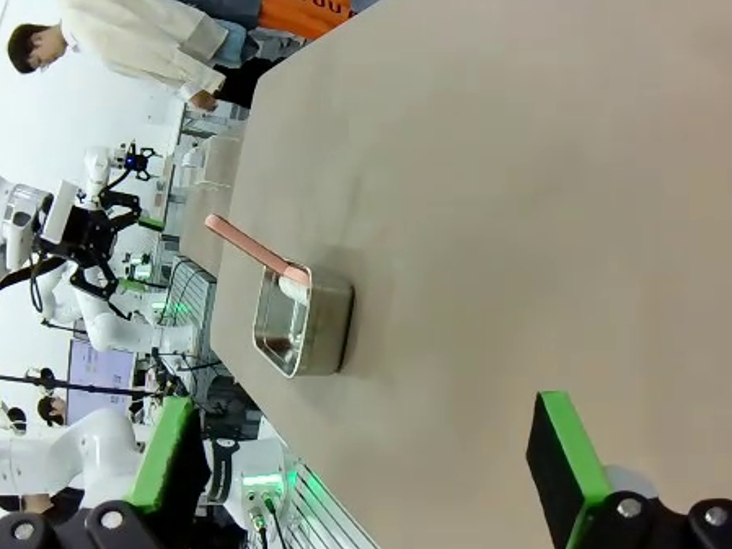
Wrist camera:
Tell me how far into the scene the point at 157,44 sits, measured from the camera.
The depth is 1686 mm.

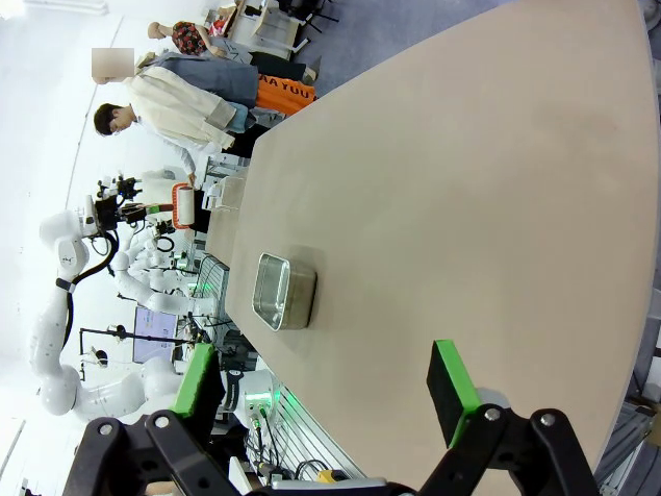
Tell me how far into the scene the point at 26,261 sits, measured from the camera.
The depth is 4079 mm.

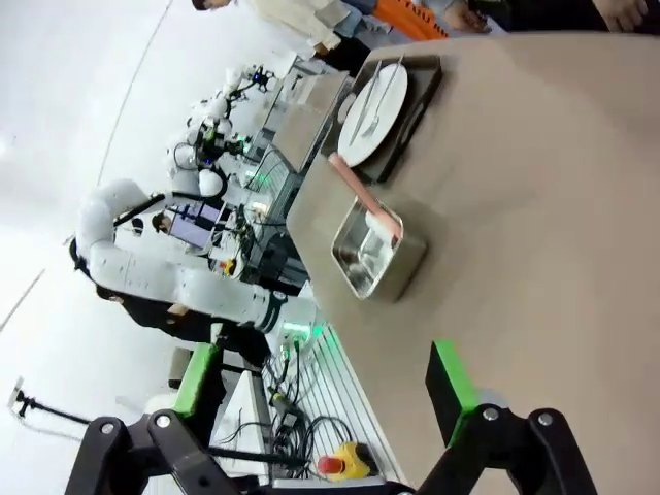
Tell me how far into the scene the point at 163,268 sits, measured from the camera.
The depth is 894 mm.

